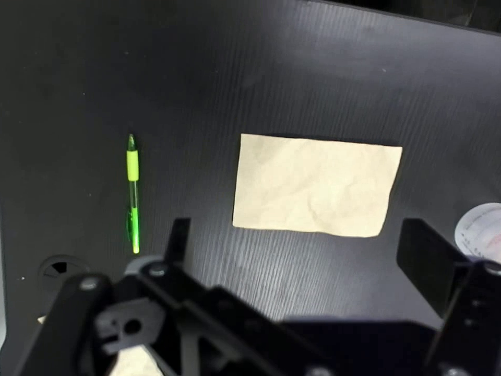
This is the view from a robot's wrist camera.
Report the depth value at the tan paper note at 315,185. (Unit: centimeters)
about 41.8 centimeters
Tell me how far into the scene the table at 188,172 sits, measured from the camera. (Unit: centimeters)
about 41.4 centimeters
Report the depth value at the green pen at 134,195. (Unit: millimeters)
about 423 millimeters
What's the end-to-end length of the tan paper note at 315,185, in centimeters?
about 16.9 centimeters
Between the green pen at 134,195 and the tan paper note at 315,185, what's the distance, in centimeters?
about 19.8 centimeters
